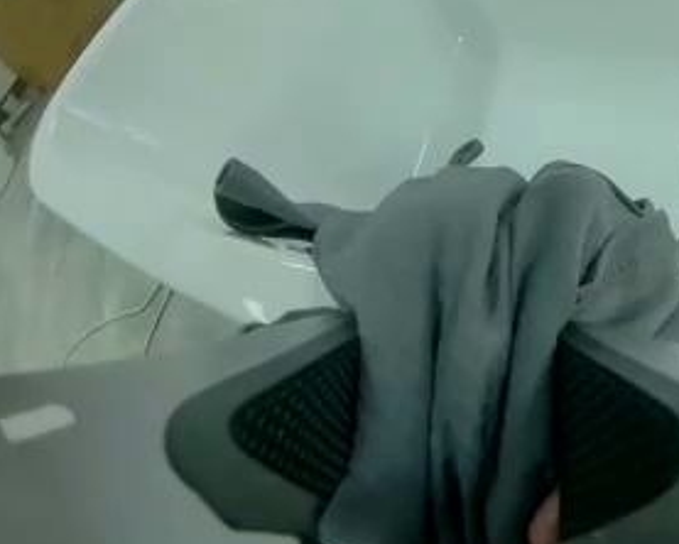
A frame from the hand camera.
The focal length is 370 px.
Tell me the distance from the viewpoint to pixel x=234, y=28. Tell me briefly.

The depth is 39.4 centimetres.

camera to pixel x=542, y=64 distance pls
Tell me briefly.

It's about 54.9 centimetres away.

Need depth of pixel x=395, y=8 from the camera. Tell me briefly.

Somewhere near 51.2 centimetres.

